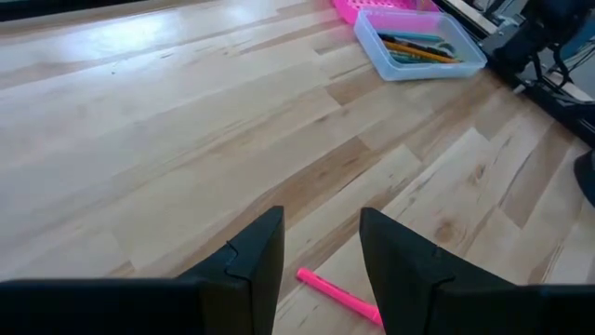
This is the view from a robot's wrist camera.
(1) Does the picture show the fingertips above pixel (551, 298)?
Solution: Yes
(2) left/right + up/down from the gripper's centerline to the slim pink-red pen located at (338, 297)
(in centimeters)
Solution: Right by 2.4cm and down by 13.9cm
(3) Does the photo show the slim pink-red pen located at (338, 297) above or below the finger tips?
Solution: Below
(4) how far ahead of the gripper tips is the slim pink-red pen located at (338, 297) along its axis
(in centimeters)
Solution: 11.2cm
